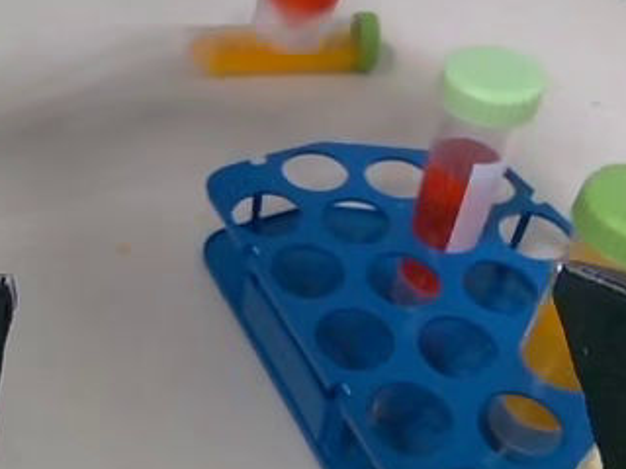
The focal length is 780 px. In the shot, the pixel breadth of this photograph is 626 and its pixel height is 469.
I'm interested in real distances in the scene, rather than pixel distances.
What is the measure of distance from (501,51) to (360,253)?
0.09 m

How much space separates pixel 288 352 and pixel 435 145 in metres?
0.09

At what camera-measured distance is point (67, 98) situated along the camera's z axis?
42.3cm

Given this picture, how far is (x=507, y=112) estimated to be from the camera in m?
0.26

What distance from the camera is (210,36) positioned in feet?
1.49

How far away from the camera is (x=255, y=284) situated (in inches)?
11.59

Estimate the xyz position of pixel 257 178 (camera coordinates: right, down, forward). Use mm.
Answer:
(-24, -24, 327)

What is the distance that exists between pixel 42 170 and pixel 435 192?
200 mm

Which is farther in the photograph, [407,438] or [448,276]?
[448,276]

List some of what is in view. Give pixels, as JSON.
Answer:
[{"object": "yellow test tube", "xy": [278, 55]}]

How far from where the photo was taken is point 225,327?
324 millimetres

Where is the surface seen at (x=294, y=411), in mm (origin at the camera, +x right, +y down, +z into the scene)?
(-8, 67, 294)

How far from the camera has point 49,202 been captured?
0.36 m

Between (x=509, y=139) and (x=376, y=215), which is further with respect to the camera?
(x=376, y=215)

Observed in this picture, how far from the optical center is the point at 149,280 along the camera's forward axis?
0.34 meters

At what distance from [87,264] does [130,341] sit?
4.8cm

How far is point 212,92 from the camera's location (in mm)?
440
